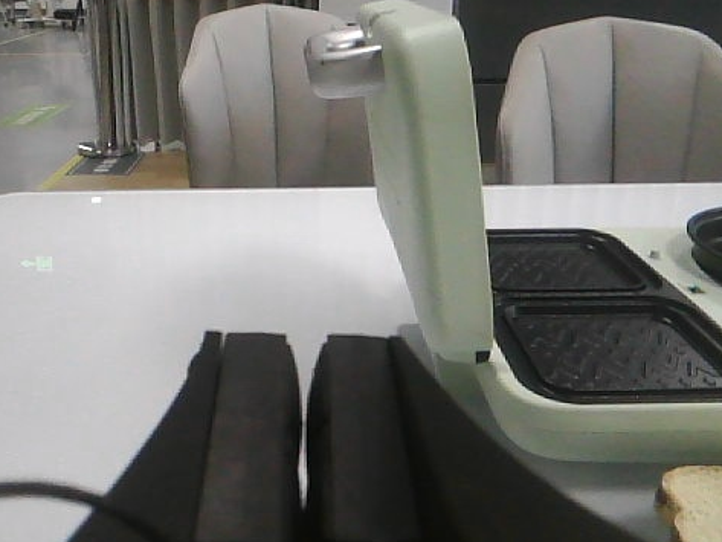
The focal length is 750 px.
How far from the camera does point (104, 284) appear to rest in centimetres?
64.6

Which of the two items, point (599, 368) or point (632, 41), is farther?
point (632, 41)

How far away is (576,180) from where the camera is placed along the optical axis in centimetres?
140.5

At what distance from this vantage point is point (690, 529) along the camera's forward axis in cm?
35.4

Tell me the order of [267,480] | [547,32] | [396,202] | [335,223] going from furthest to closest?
[547,32] → [335,223] → [396,202] → [267,480]

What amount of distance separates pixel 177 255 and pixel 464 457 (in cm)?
64.9

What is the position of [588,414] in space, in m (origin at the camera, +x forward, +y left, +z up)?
(0.388, -0.112, -0.070)

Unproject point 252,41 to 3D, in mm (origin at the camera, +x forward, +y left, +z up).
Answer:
(1675, 248, 525)

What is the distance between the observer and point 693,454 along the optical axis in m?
0.41

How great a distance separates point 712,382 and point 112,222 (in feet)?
1.96

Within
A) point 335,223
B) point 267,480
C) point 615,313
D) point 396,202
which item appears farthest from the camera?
point 335,223

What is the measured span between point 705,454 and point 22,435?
0.38m

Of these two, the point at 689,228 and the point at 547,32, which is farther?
the point at 547,32

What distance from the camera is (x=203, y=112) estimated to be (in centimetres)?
157.3

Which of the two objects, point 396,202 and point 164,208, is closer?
point 396,202

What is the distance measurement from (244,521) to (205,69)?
160.8cm

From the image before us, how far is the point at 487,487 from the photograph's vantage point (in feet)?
0.26

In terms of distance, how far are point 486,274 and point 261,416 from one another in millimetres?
270

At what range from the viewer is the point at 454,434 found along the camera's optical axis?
9.0 cm

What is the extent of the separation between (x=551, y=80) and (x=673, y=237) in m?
0.83

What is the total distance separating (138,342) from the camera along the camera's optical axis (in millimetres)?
552

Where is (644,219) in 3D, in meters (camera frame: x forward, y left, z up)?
(0.831, -0.305, 0.057)

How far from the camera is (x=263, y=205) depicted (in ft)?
2.78
